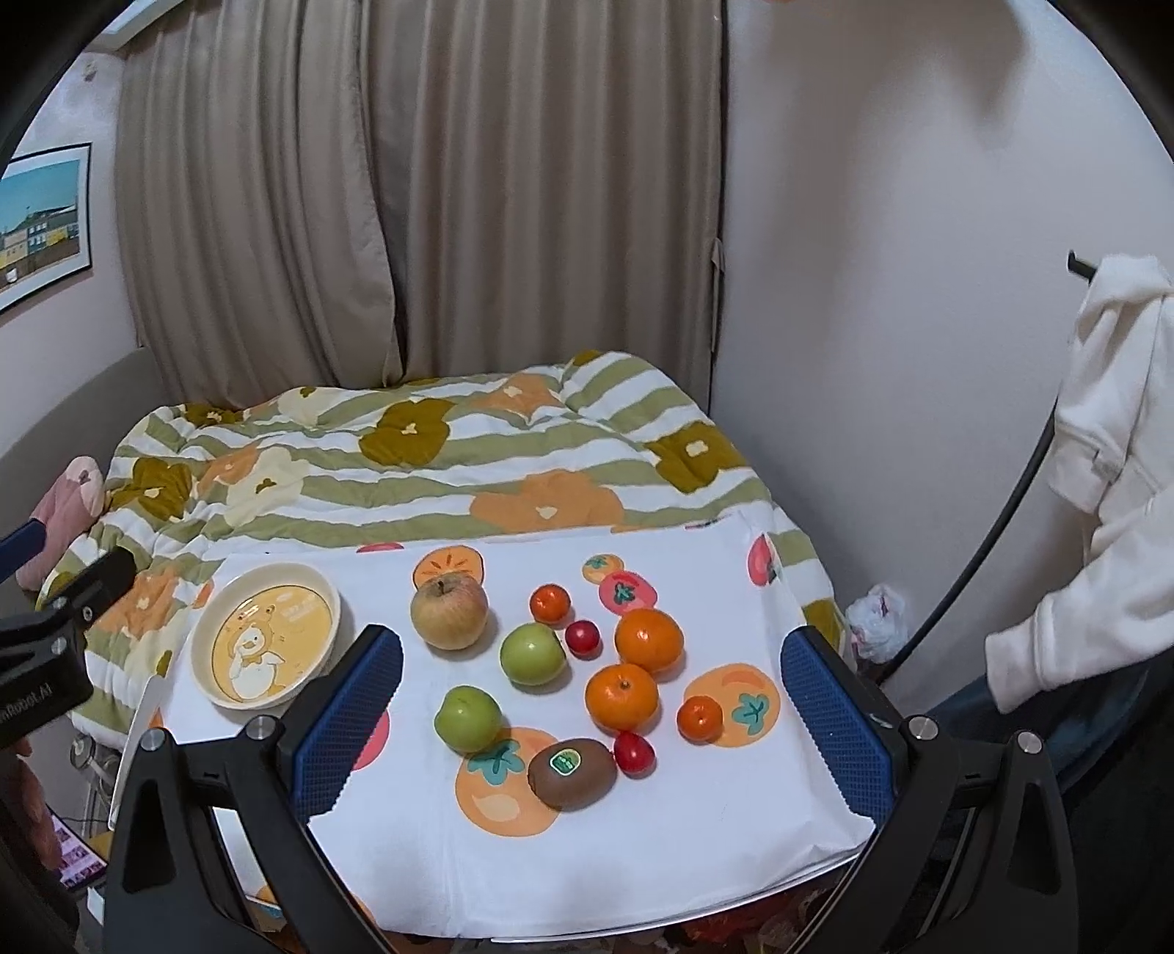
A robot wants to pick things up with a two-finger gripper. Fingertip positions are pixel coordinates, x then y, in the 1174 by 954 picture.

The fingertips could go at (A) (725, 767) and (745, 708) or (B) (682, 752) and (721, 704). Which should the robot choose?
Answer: B

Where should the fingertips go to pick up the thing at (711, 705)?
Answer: [[682, 751], [725, 709]]

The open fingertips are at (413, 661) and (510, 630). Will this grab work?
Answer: No

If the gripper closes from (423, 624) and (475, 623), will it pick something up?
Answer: No

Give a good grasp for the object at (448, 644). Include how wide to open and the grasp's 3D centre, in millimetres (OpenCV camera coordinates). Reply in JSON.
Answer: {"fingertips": [[405, 629], [497, 600]], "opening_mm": 90, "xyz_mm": [-125, 104, 389]}

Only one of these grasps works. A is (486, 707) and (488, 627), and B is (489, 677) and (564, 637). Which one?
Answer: B

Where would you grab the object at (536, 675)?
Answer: [[491, 671], [576, 658]]

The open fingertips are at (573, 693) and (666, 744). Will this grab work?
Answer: Yes

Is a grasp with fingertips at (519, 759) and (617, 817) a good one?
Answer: No

